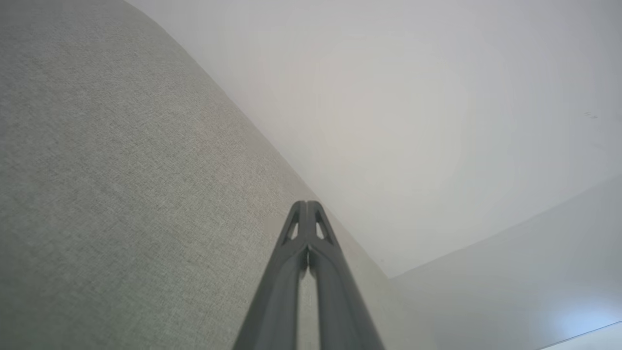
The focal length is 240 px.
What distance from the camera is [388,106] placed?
1.842ft

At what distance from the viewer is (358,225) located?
766 millimetres

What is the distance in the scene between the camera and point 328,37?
1.655 feet

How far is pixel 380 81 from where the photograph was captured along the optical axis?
0.53m

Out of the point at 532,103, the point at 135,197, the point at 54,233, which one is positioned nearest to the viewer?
the point at 54,233

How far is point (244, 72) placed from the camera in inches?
22.16

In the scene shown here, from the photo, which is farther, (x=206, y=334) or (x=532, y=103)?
(x=532, y=103)

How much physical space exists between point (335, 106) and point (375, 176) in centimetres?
23.1

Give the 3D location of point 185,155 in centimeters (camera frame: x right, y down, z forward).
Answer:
(-12.6, -1.1, 24.2)

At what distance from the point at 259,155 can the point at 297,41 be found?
0.31 metres

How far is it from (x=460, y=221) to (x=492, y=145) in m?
0.26

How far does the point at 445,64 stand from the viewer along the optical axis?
49.8cm

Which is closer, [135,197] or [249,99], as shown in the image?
[135,197]

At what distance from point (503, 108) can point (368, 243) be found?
0.54 metres

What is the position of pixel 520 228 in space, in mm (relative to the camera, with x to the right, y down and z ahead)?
(647, 192, 698)

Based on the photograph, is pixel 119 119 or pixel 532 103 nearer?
pixel 119 119

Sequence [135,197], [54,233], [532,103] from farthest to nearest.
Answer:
1. [532,103]
2. [135,197]
3. [54,233]

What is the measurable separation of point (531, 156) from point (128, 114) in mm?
822

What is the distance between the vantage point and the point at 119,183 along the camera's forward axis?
0.577 feet

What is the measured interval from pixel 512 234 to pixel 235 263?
86.8cm

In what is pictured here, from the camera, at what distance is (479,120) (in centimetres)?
55.1

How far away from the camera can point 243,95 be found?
0.59 meters

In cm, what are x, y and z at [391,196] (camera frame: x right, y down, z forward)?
(24.2, 8.7, 69.3)
